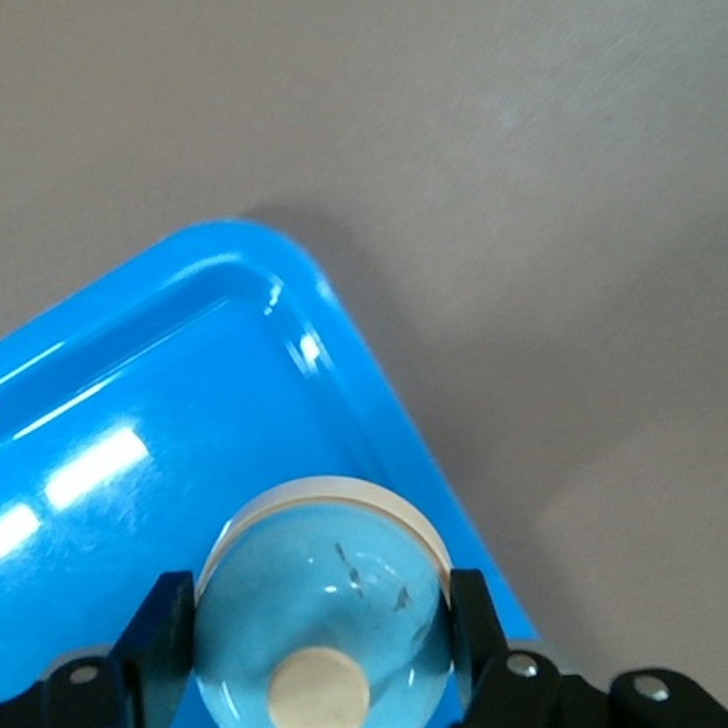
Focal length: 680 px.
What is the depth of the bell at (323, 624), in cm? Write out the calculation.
True size ≈ 5.1 cm
Edge pixels: (196, 624), (449, 624)
Size in pixels = 449 - 196 = 253 px
Distance = focal length · true size / size in pixels = 680 · 5.1 / 253 = 13.7 cm
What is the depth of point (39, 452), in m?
0.25
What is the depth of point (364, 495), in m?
0.15
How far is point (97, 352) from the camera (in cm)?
22.9
